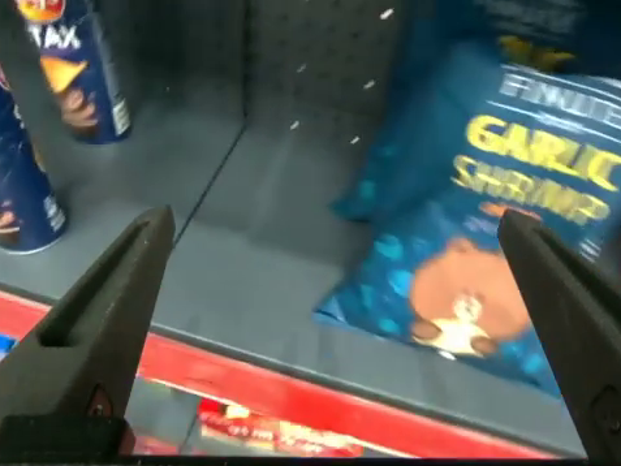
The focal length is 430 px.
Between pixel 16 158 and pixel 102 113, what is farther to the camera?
pixel 102 113

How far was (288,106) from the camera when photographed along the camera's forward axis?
51.1 cm

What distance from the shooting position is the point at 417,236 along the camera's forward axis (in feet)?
0.966

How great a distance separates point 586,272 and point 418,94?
0.252 meters

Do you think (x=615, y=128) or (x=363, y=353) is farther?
(x=363, y=353)

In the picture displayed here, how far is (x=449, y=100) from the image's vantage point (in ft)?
0.980

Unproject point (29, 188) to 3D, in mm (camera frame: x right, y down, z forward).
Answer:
(-233, -37, 348)

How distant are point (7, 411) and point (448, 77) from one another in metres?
0.305

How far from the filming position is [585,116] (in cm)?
27.7

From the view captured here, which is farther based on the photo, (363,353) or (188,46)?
(188,46)

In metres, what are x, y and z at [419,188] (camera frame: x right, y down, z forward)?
(0.081, -0.034, 0.317)

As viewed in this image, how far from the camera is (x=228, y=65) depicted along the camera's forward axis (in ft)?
1.605

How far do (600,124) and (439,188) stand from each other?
0.357 ft

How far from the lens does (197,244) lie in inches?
15.89

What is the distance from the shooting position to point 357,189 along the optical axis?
1.401ft

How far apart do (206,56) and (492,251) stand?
38.2cm

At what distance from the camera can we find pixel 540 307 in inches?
4.02
